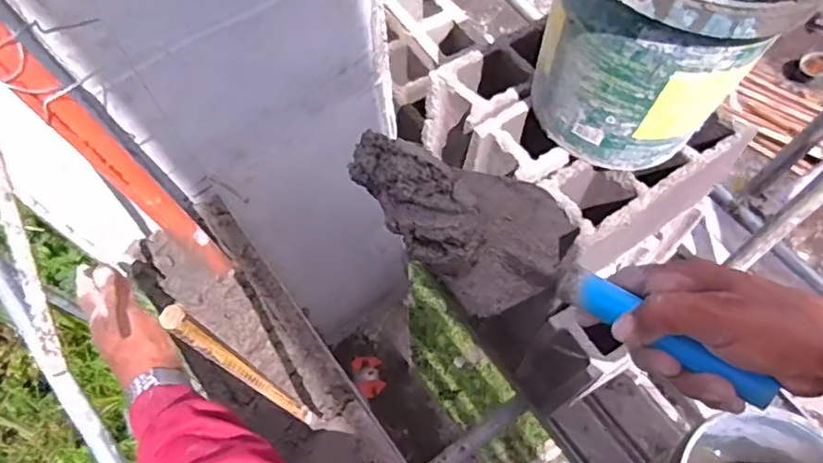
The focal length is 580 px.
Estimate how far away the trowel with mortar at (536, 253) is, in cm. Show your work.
Opposite edges: (357, 145), (777, 394)
Actual size ≈ 36.3 cm
Size in the image = √((777 − 357)² + (394 − 145)²) = 488 px
Distance from the camera = focal length × actual size ÷ size in the image = 580 × 36.3 ÷ 488 = 43.1 cm
